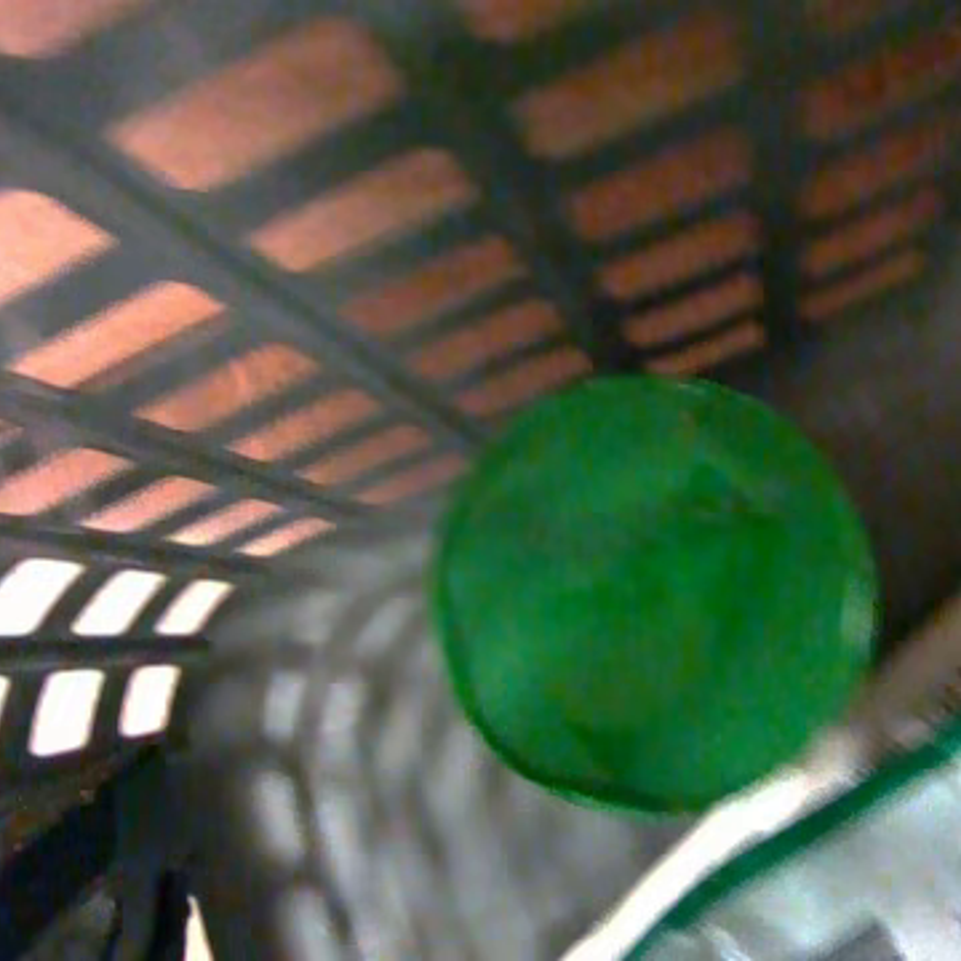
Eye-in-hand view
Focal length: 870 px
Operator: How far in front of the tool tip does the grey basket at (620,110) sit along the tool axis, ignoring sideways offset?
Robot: 4.9 cm
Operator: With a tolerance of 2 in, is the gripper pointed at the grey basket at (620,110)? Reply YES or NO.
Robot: NO
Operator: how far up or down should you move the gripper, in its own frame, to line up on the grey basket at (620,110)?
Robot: 6.6 cm up
